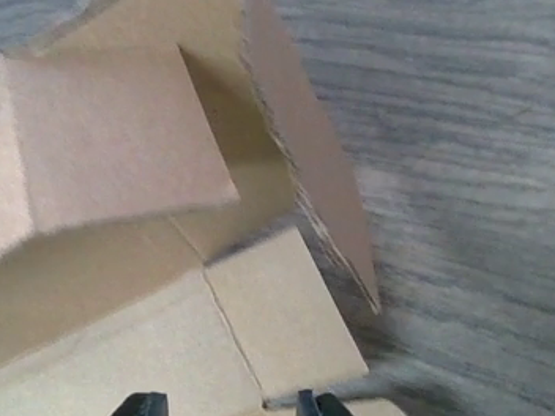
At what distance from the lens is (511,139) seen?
199 millimetres

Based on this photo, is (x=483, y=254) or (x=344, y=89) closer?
(x=483, y=254)

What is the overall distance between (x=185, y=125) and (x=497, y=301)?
0.107m

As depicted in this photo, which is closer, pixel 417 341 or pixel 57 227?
pixel 57 227

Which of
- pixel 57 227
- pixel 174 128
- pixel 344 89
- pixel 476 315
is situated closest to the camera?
pixel 57 227

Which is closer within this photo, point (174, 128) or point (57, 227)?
point (57, 227)

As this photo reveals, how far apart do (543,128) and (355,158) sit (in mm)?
59

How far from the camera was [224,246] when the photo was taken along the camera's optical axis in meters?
0.194

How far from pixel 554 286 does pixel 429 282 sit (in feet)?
0.110

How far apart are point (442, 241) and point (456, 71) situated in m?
0.061

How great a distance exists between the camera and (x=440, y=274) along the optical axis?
191 mm

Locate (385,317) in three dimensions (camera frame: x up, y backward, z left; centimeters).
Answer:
(-3.4, -19.2, -3.3)

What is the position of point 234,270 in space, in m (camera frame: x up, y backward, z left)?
(-0.019, -0.191, 0.014)

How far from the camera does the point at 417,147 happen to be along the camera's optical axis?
210mm

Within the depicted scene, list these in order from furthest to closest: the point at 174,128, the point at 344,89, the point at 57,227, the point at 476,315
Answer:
the point at 344,89 → the point at 476,315 → the point at 174,128 → the point at 57,227

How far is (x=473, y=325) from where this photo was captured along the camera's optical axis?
182mm

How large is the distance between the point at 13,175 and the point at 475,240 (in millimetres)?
136

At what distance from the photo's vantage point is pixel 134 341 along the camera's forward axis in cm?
19.3

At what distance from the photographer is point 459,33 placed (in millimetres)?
221

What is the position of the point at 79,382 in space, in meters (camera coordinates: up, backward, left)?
(-0.056, -0.193, 0.064)

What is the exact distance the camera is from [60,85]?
12.1 centimetres

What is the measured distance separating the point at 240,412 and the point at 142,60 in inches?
4.20

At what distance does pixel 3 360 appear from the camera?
0.634ft
